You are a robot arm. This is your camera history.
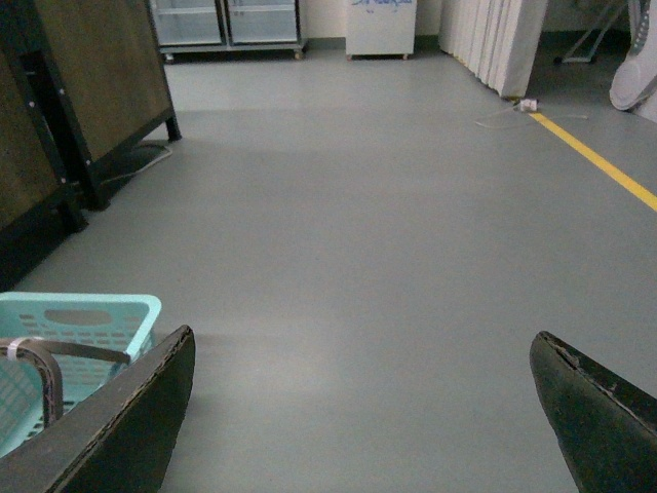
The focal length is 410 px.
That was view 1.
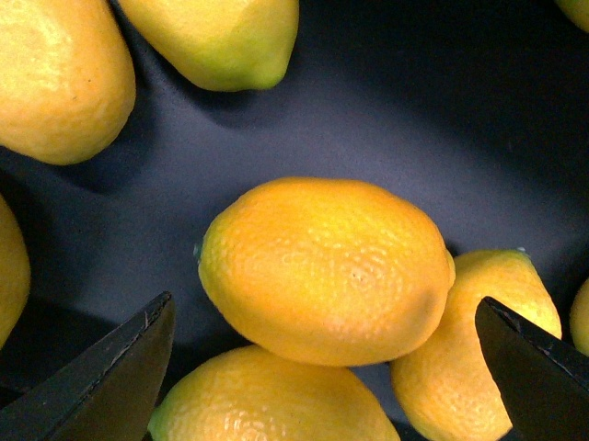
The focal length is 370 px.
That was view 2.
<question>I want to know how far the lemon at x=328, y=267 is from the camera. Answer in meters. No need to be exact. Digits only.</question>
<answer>0.11</answer>
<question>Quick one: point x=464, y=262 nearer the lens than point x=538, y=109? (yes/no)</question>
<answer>yes</answer>
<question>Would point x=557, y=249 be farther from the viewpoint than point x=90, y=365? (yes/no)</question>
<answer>yes</answer>
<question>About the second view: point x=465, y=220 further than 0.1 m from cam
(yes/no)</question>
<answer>yes</answer>
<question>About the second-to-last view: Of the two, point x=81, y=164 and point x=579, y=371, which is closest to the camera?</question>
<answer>point x=579, y=371</answer>
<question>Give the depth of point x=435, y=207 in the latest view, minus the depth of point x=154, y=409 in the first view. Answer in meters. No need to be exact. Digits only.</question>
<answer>0.09</answer>
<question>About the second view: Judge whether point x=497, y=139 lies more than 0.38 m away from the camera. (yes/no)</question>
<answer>no</answer>
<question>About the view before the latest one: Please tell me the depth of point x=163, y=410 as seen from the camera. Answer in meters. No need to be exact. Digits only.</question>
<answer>0.08</answer>
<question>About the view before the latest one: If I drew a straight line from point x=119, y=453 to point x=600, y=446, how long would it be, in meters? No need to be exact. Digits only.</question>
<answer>0.09</answer>
